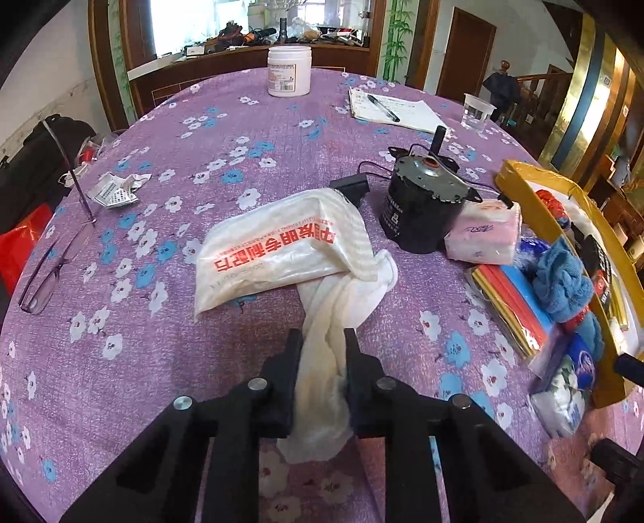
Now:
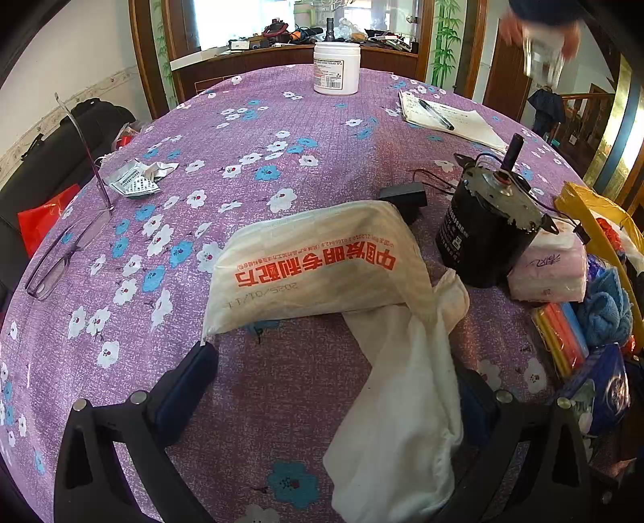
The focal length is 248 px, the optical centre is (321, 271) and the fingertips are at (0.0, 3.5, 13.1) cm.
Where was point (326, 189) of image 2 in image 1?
[284, 186]
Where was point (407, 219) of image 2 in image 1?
[356, 204]
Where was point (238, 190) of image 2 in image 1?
[209, 194]
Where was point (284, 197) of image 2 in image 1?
[250, 196]
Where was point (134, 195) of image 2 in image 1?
[115, 206]
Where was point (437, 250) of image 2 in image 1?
[380, 226]
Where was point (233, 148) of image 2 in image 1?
[199, 156]
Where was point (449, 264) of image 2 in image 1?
[390, 237]
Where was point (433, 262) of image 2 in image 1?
[377, 236]
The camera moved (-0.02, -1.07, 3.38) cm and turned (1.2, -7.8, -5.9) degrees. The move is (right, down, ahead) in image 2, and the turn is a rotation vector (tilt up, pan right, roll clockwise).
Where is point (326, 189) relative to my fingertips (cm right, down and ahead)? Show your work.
Match in image 1: (284, 186)
Lens distortion: small
Corrected for the turn = (284, 186) rotated by (-1.2, 7.8, 5.9) degrees = (327, 191)
Shift in y = 191 - 189 = 2 px, too small to triangulate
Estimated depth ≈ 18.4 cm
Right of the camera ≈ 0.4 cm
Down from the camera ≈ -6.3 cm
From the fingertips = (right, down, depth) - fingertips = (0.4, -6.3, 18.4) - (0.0, 3.5, 13.1) = (0.4, -9.8, 5.3) cm
If I closed now, would that point be between the fingertips? no
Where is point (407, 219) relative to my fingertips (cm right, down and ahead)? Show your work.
Match in image 1: (356, 204)
Lens distortion: too large to triangulate
Estimated depth ≈ 16.0 cm
Right of the camera ≈ 5.9 cm
Down from the camera ≈ -3.5 cm
From the fingertips = (right, down, depth) - fingertips = (5.9, -3.5, 16.0) - (0.0, 3.5, 13.1) = (5.9, -7.0, 2.9) cm
If I closed now, would that point be between the fingertips? no
